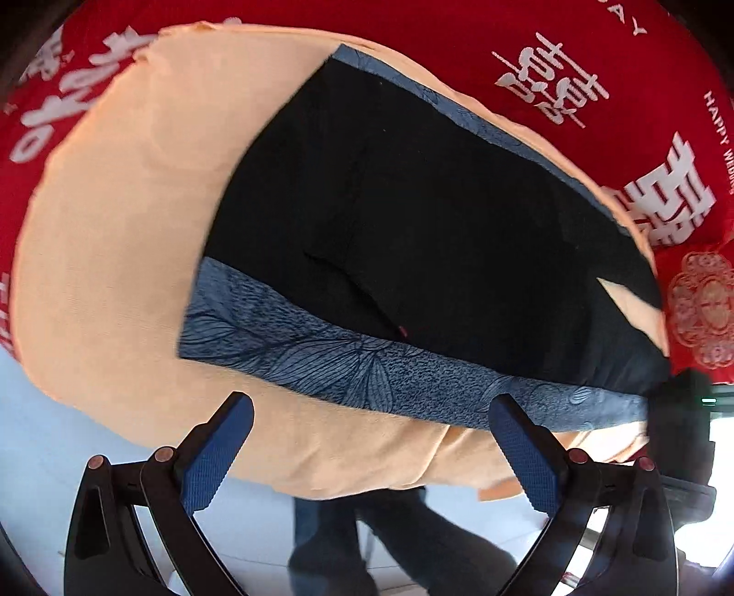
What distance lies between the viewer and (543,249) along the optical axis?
0.253m

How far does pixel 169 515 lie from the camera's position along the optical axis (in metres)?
0.041

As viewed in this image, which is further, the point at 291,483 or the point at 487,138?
the point at 487,138

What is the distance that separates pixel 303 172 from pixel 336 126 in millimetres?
63

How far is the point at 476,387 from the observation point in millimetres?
209

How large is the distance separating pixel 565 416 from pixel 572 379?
0.140 ft

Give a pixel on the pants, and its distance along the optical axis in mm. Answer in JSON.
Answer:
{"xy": [436, 220], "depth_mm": 212}

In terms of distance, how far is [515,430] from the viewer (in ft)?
0.285

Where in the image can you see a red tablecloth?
(458, 32)

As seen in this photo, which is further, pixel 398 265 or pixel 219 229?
pixel 398 265

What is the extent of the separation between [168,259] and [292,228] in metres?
0.091

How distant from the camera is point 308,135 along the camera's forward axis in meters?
0.186

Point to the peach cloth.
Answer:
[114, 239]

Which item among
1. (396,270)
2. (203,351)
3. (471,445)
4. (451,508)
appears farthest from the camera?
(451,508)

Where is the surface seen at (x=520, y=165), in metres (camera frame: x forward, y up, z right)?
(0.293, 0.191, 0.195)

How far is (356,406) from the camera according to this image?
0.184 metres

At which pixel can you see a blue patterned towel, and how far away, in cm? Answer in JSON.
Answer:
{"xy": [348, 361], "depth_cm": 17.6}

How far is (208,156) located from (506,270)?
267 millimetres

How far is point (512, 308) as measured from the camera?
0.223m

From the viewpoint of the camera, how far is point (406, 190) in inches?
8.17

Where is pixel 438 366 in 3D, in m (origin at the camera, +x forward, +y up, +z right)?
(0.199, -0.039, 0.050)
